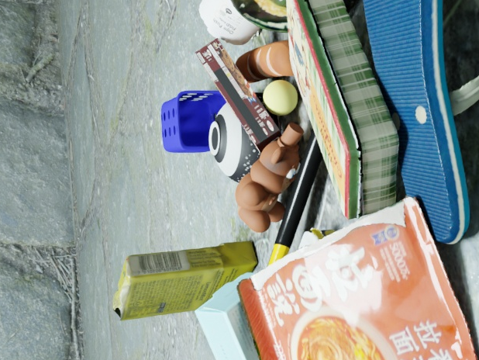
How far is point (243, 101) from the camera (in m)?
0.824
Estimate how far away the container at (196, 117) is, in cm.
105.8
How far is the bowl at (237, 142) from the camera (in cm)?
91.1
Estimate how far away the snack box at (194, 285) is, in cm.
96.9
